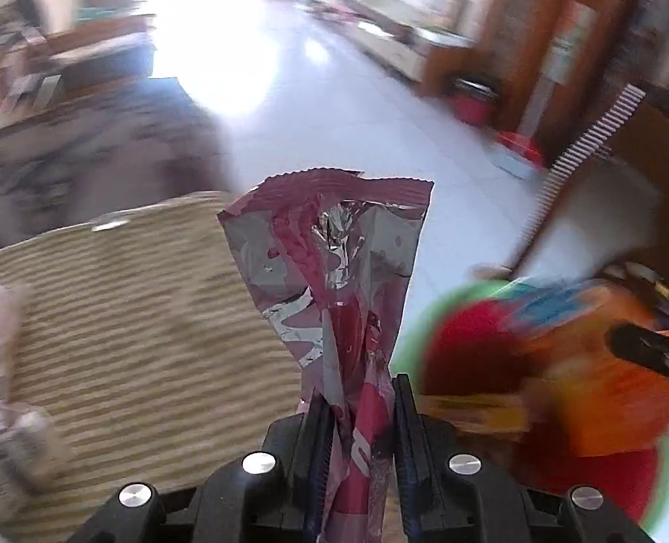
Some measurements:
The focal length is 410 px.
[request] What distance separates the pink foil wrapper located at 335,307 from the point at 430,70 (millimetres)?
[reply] 2540
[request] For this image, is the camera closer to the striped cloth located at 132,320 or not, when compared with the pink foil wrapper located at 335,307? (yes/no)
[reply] No
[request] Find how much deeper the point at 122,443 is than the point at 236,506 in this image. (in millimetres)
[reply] 176
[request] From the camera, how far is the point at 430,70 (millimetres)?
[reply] 2237
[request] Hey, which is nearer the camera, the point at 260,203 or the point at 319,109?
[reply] point at 260,203
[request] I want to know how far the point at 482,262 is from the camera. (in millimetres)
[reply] 1463
